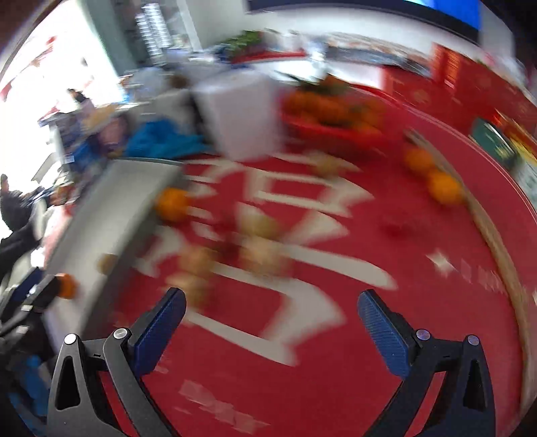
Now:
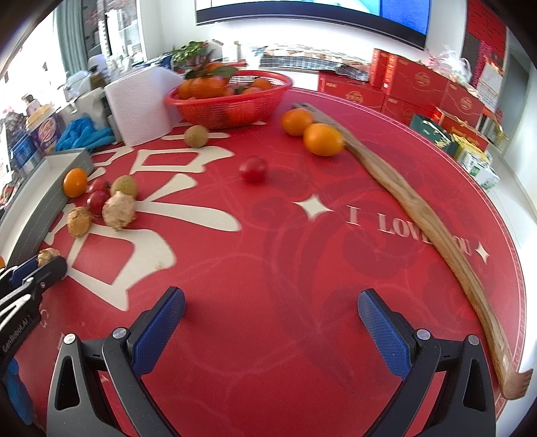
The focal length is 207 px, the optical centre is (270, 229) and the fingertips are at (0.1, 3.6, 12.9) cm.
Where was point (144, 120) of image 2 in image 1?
[250, 133]
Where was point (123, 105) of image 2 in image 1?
[227, 116]
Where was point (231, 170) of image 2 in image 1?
[370, 214]
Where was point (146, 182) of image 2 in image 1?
[277, 217]
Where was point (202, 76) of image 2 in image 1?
[314, 92]
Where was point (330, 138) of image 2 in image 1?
[454, 189]
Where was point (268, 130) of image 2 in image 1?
[389, 163]
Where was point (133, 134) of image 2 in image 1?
[238, 148]
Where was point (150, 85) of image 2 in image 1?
[256, 96]
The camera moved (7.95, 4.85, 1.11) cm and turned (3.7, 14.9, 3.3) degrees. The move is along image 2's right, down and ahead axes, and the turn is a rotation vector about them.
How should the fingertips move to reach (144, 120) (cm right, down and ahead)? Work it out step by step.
Match in image 1: (250, 133)
Lens distortion: too large to triangulate
Estimated depth ≈ 20.0 cm
Right of the camera ≈ -16.1 cm
Down from the camera ≈ -13.9 cm
Offset = (right, down, depth) - fingertips = (-16.1, -13.9, 20.0) - (0.1, 3.6, 12.9) = (-16.2, -17.5, 7.1) cm
Between the fingers? no
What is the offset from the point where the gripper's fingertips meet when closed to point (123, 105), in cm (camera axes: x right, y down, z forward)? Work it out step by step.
Match in image 1: (227, 116)
Lens distortion: too large to triangulate
Estimated depth ≈ 17.3 cm
Right of the camera ≈ -18.3 cm
Down from the camera ≈ -15.4 cm
Offset = (right, down, depth) - fingertips = (-18.3, -15.4, 17.3) - (0.1, 3.6, 12.9) = (-18.4, -19.0, 4.4) cm
Between the fingers? no
